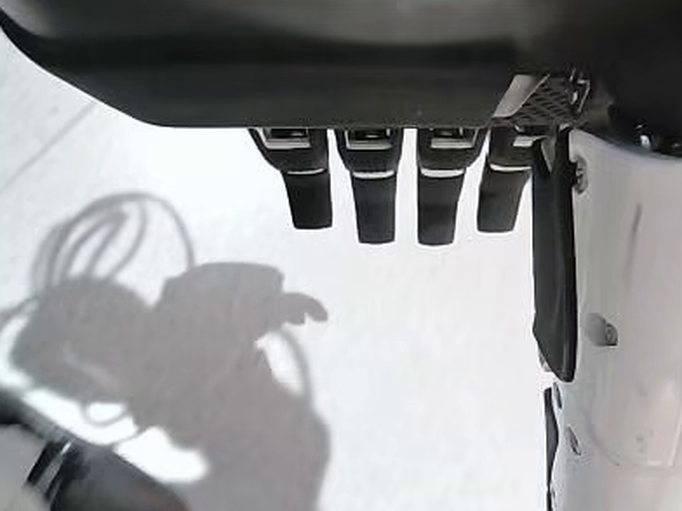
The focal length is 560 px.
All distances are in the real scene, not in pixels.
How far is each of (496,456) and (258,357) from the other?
208 millimetres

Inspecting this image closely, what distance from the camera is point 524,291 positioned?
0.493m

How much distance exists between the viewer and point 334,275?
430 millimetres

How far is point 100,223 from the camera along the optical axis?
1.253 ft

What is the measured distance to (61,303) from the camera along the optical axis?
0.363m

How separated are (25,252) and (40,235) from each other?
0.013 meters

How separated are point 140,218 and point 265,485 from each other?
0.634 ft

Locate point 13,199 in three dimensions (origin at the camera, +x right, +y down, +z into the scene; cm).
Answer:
(-19.4, -3.3, 36.9)

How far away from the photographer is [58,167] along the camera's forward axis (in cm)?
38.3

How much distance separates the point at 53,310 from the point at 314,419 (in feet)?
0.575

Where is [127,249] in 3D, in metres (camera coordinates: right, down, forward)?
(-0.134, -0.003, 0.384)

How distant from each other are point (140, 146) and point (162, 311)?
11.3cm

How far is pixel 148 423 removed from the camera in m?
0.361

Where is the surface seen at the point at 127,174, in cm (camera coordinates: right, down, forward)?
(-13.8, -5.3, 39.6)

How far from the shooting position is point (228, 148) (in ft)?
1.387

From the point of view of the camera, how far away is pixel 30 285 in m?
0.360

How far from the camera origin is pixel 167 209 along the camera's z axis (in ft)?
1.308

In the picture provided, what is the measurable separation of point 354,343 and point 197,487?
14.0 cm
